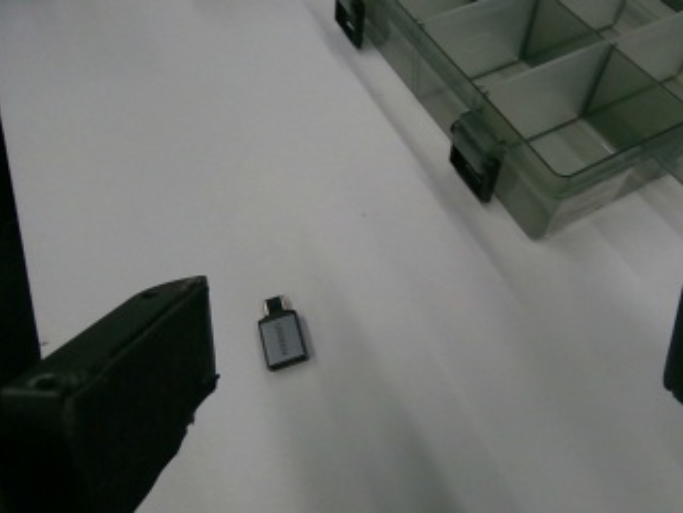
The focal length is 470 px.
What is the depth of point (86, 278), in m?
0.184
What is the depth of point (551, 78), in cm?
18.6
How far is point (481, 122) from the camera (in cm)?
17.5
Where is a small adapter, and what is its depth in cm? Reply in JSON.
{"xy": [280, 328], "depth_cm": 16.5}
